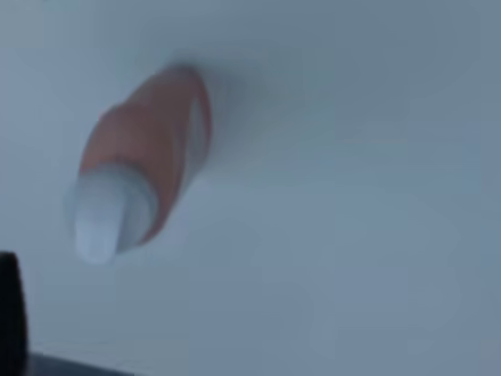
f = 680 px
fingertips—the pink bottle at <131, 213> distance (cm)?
My estimate: 10.7 cm.
